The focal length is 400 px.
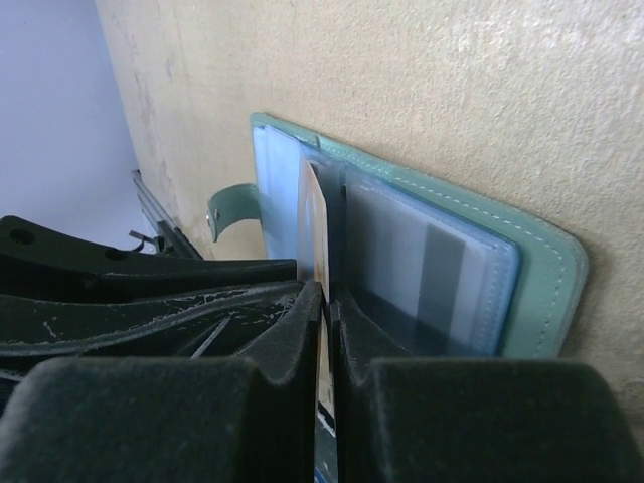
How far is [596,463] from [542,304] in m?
0.062

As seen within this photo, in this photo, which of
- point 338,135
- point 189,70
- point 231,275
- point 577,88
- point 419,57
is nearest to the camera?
point 577,88

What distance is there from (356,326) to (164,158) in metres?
0.394

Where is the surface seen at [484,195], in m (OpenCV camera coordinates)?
(0.038, -0.013, 0.096)

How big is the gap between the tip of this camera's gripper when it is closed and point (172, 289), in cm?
6.6

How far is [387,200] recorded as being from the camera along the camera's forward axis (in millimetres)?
116

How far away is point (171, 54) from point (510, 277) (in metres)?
0.296

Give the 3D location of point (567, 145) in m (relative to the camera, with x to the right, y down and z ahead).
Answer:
(0.047, -0.020, 0.077)

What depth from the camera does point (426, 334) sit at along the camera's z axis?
117 mm

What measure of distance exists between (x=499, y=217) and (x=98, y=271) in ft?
0.479

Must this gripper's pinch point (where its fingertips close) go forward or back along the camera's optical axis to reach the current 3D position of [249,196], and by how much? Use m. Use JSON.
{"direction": "forward", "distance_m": 0.055}

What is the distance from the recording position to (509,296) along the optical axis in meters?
0.091

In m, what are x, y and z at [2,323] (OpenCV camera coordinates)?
(-0.104, 0.024, 0.124)

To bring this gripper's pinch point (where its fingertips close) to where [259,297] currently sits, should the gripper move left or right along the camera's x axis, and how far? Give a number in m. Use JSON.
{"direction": "left", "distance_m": 0.027}

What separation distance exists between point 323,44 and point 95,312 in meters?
0.124

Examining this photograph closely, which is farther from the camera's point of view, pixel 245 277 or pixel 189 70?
pixel 189 70

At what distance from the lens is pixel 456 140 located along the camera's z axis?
9.9 cm

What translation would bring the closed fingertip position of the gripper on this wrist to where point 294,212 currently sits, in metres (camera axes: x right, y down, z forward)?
(-0.014, -0.031, 0.025)

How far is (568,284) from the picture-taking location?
0.078 metres

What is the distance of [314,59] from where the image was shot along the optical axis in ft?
0.460

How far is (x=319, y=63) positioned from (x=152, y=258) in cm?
10.5

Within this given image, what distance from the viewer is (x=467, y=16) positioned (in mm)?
86

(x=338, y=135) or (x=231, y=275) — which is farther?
(x=231, y=275)

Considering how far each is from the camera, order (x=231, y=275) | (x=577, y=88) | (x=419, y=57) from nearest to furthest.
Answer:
(x=577, y=88)
(x=419, y=57)
(x=231, y=275)

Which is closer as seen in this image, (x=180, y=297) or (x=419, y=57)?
(x=419, y=57)

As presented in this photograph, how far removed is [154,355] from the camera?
151 mm

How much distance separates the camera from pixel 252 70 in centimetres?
18.5
